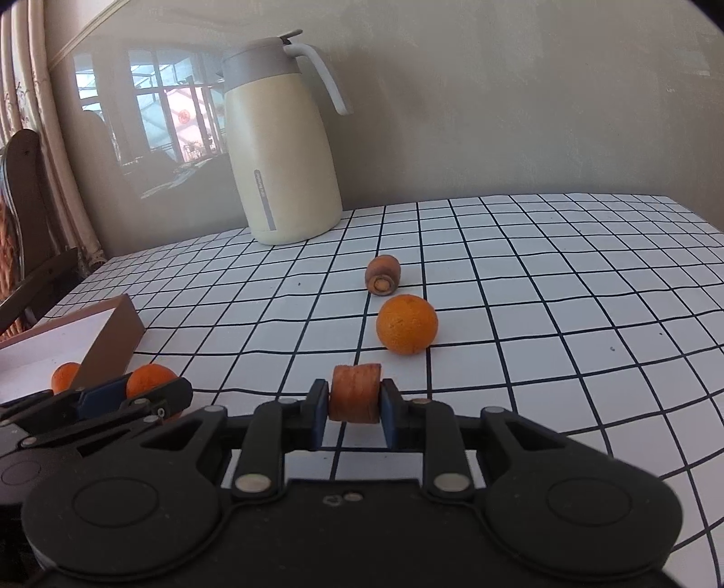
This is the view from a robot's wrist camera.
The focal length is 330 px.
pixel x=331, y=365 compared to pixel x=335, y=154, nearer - pixel x=331, y=365
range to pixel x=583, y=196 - 16 in
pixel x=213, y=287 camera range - 14 in
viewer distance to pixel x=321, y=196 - 16 in
